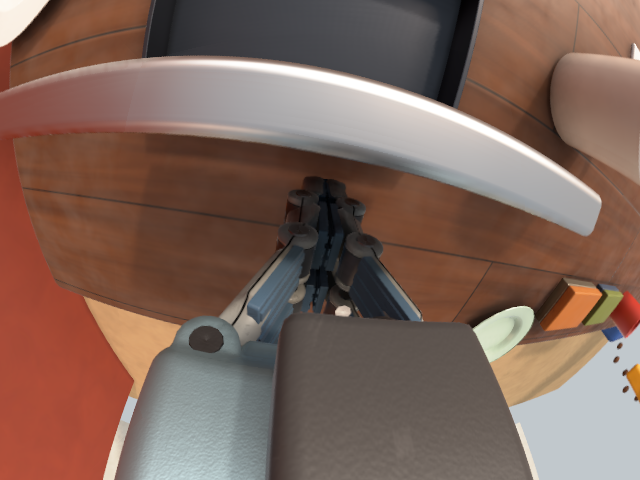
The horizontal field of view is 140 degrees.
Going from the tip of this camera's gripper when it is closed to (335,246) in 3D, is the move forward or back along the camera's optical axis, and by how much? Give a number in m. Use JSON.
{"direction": "back", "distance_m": 0.046}

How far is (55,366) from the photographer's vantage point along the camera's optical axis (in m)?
1.01

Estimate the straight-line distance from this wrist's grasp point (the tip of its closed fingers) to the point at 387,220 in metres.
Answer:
0.08

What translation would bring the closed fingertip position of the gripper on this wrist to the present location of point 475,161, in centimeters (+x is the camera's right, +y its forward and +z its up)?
(2.7, -11.3, 0.5)

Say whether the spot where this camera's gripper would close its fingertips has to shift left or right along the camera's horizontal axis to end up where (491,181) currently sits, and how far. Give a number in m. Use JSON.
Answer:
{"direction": "right", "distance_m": 0.031}

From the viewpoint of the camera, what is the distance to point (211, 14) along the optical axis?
0.382 ft

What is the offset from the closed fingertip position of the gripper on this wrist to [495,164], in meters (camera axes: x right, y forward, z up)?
(0.031, -0.113, 0.005)

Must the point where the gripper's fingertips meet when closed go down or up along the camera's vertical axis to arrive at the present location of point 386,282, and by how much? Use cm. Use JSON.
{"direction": "down", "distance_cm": 2.1}

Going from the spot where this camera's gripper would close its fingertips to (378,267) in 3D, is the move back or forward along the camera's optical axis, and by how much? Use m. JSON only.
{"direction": "back", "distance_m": 0.063}

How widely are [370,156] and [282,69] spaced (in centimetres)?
1.8

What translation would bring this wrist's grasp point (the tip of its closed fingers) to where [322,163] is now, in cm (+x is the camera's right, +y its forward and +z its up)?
(0.3, 3.4, 4.8)

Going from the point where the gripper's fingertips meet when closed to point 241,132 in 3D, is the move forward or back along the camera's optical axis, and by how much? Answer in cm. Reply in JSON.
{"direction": "back", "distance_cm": 11.6}

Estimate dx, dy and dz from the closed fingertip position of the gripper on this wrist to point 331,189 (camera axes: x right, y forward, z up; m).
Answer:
(0.007, -0.013, 0.019)

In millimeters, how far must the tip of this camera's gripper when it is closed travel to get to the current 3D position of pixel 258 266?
105

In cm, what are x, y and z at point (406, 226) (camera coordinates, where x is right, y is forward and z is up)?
(7.3, 21.4, 1.1)

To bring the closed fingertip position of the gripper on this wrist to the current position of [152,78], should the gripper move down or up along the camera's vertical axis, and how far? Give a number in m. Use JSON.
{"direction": "up", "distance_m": 0.016}

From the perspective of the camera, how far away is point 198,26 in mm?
120

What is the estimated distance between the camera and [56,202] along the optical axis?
0.18 m

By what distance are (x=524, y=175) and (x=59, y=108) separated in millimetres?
87
